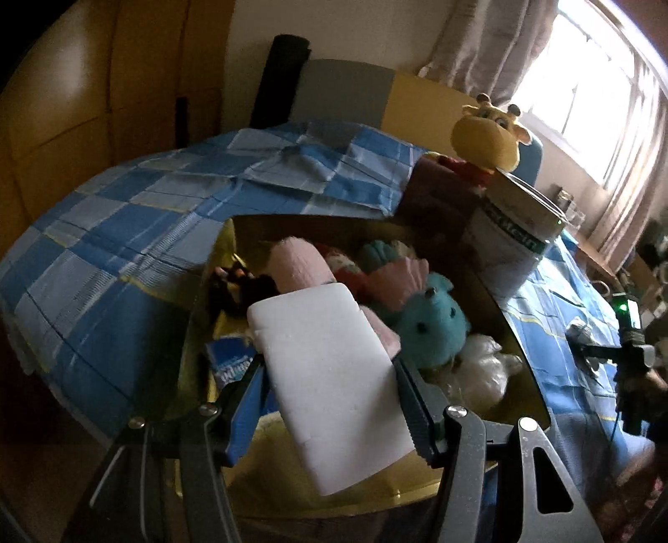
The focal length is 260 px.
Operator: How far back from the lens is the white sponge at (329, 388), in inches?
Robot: Its depth is about 4 in.
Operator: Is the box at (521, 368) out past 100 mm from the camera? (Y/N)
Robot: Y
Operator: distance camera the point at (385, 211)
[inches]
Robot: 16 in or so.
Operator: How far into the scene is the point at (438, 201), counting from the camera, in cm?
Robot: The camera is 33 cm from the point at (438, 201).
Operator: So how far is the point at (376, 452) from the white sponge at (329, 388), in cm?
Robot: 3 cm
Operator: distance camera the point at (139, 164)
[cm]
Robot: About 49 cm from the camera.
